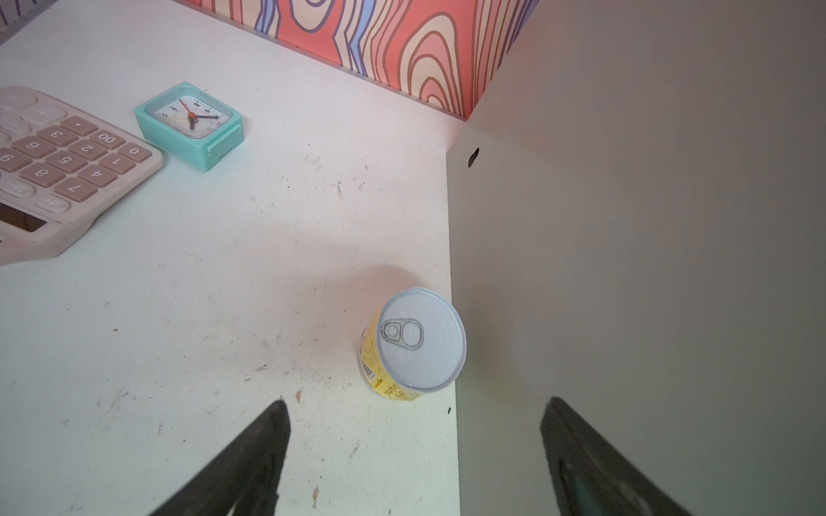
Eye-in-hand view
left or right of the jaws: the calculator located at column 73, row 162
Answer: The calculator located at column 73, row 162? left.
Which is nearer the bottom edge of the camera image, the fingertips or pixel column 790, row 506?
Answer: Pixel column 790, row 506 is closer to the bottom edge than the fingertips.
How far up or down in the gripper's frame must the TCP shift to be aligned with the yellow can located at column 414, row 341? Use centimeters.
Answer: The up/down move of the end effector in its own frame that lines it up with the yellow can located at column 414, row 341 is 6.5 cm down.
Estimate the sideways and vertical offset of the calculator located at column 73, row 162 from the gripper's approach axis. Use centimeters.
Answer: In the tool frame, pointing the fingers straight at the calculator located at column 73, row 162 calls for a shift of 25.8 cm to the left and 4.7 cm up.
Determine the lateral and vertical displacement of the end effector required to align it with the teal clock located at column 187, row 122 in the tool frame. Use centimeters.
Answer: It's 20.7 cm to the left and 6.9 cm up.
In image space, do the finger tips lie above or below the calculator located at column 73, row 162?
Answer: The finger tips appear below the calculator located at column 73, row 162 in the photo.
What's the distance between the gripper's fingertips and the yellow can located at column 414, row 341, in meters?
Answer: Approximately 0.125 m.
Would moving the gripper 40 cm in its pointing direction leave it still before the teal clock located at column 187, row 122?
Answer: no
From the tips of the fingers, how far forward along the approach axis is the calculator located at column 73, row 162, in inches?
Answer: I'd say 6.6 in.
